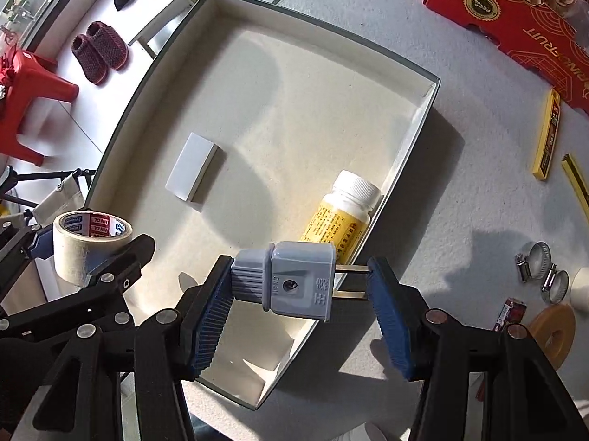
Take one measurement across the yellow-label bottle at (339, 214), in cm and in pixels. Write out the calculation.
Real size ≈ 3.3 cm
Edges: (320, 203), (365, 229)
Size in the image = sqrt((365 - 320)^2 + (229 - 203)^2) = 52 px
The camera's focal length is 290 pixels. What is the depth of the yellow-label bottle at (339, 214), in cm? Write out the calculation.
Depth = focal length * real size / size in the image = 290 * 3.3 / 52 = 18.4 cm
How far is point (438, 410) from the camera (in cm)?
4.1
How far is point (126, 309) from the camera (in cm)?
9.9
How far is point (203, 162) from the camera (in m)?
0.202
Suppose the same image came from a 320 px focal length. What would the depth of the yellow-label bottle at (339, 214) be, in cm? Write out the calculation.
Depth = focal length * real size / size in the image = 320 * 3.3 / 52 = 20.3 cm
